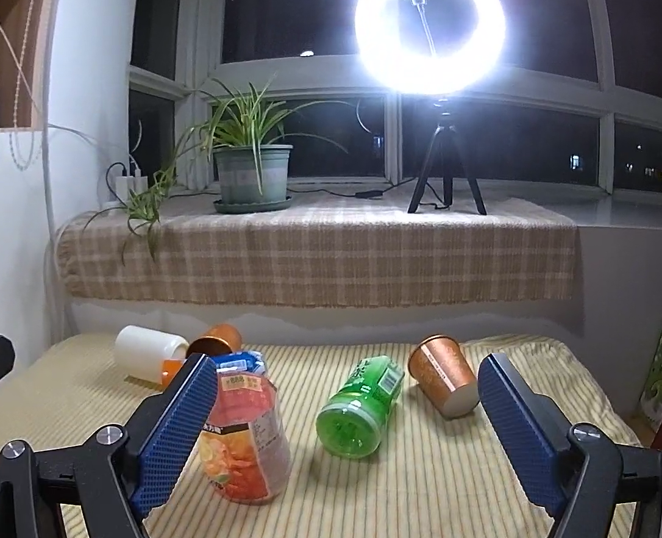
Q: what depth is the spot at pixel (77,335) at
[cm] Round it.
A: 58 cm
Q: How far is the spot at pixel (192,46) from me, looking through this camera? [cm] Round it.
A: 110 cm
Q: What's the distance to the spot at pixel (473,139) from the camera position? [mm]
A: 1216 mm
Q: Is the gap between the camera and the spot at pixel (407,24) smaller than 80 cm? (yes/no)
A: yes
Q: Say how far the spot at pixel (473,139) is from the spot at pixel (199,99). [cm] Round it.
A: 99 cm
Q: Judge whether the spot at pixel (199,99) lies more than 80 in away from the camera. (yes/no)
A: no
